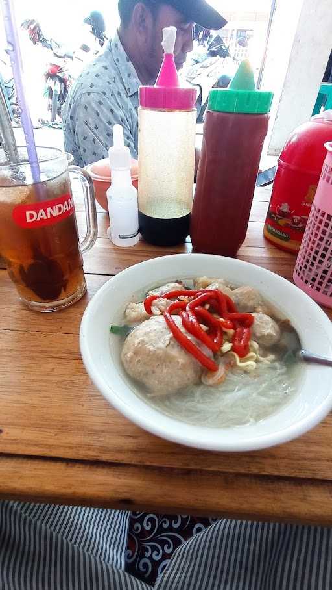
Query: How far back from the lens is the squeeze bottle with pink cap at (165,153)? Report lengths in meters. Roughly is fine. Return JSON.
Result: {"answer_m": 0.42}
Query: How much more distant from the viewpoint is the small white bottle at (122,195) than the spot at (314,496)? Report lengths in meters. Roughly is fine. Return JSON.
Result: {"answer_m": 0.18}
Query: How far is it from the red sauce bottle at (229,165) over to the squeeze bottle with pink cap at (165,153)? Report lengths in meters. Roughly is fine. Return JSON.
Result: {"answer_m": 0.08}
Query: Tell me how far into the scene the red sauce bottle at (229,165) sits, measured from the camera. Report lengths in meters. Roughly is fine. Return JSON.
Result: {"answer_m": 0.38}
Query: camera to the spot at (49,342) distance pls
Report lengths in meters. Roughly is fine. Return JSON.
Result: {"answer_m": 0.33}
